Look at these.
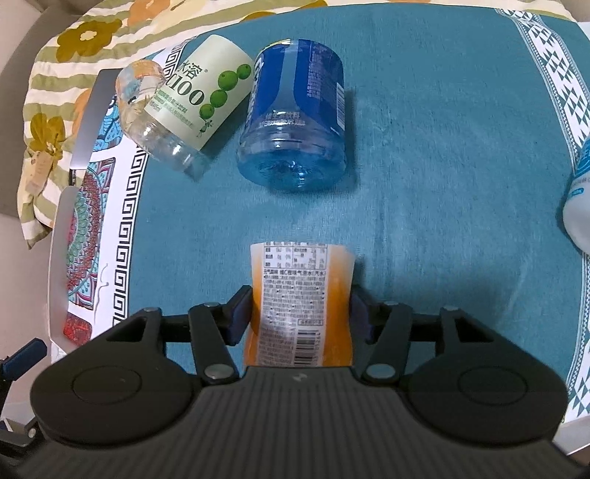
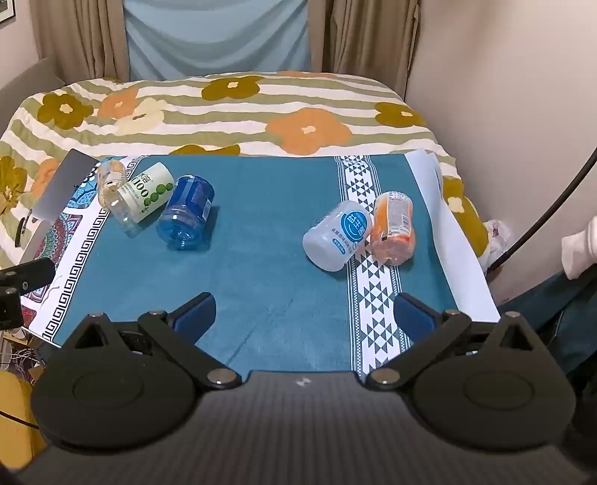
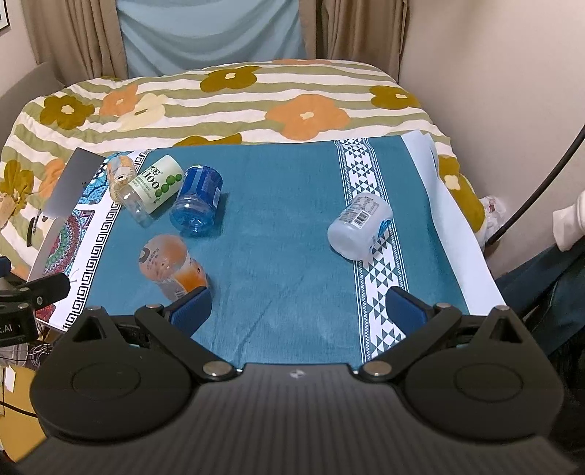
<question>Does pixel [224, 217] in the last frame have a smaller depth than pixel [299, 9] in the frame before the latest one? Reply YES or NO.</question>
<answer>YES</answer>
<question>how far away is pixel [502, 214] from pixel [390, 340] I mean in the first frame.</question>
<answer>about 14.1 centimetres</answer>
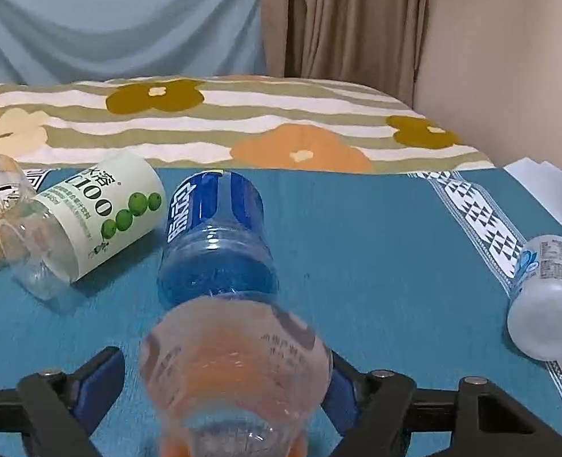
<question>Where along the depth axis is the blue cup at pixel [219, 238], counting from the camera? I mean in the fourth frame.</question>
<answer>about 21.2 centimetres</answer>
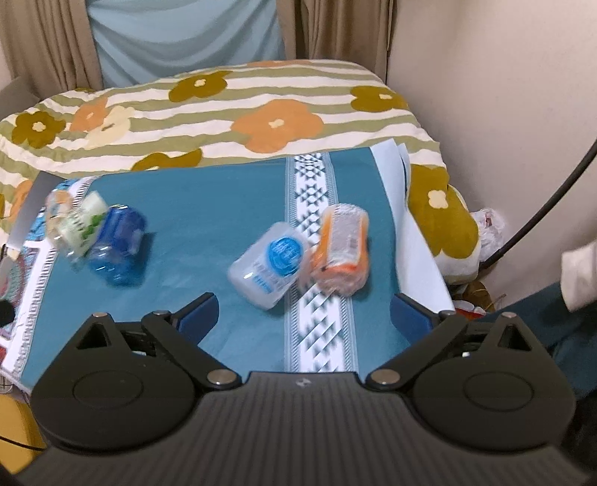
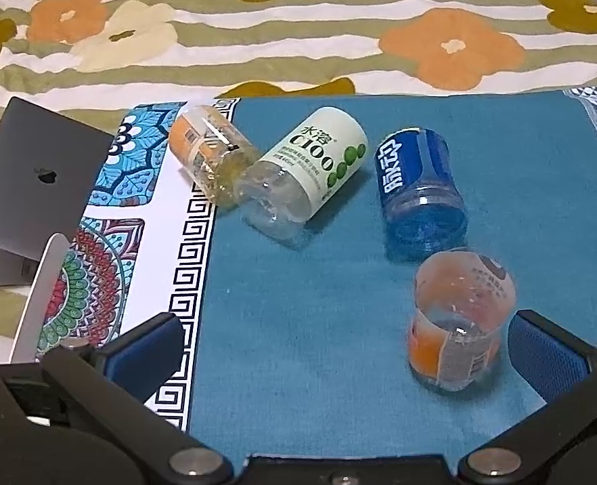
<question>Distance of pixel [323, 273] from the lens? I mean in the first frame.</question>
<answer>about 11.6 centimetres</answer>
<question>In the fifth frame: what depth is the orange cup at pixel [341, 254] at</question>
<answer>about 26.5 centimetres</answer>
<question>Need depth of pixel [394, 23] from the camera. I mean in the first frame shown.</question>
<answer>about 19.7 centimetres</answer>
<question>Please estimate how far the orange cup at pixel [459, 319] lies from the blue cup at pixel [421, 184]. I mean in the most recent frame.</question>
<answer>about 12.4 centimetres</answer>
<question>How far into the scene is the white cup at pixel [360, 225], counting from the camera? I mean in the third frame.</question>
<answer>about 31.5 centimetres</answer>
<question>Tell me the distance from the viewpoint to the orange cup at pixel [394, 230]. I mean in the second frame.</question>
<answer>about 32.2 centimetres</answer>
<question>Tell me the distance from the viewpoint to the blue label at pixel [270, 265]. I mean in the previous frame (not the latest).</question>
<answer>about 25.9 centimetres</answer>
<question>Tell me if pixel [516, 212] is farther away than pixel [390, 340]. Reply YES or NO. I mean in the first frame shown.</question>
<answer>YES</answer>
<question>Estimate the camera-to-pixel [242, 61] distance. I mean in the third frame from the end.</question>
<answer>about 154.9 centimetres</answer>
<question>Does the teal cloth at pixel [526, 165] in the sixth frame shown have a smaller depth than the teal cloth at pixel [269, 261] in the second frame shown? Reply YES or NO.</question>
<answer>NO</answer>
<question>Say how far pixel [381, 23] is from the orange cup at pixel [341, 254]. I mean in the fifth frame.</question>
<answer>about 132.1 centimetres</answer>
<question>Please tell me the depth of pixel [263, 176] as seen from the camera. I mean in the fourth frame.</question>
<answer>about 40.6 centimetres</answer>
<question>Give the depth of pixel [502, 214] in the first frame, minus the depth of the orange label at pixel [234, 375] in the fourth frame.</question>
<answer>3.3 centimetres</answer>
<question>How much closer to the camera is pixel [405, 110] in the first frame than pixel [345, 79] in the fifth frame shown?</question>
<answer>84.2 centimetres</answer>
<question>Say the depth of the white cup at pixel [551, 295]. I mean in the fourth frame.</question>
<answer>about 22.0 centimetres</answer>
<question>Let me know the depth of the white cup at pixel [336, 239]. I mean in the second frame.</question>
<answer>about 31.0 centimetres</answer>
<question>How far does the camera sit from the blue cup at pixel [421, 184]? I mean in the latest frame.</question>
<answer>about 35.1 centimetres</answer>
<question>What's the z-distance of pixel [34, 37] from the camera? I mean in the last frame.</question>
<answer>about 107.3 centimetres</answer>
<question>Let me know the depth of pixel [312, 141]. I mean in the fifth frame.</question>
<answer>about 75.7 centimetres</answer>
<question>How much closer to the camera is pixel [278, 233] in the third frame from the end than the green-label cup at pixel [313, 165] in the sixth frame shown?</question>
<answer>5.4 centimetres</answer>
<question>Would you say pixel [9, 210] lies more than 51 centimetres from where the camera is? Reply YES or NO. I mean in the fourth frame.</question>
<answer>NO</answer>
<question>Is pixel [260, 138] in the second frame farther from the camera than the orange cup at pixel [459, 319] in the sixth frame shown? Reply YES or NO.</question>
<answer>YES</answer>
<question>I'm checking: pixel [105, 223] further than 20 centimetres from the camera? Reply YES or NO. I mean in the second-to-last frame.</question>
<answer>YES</answer>
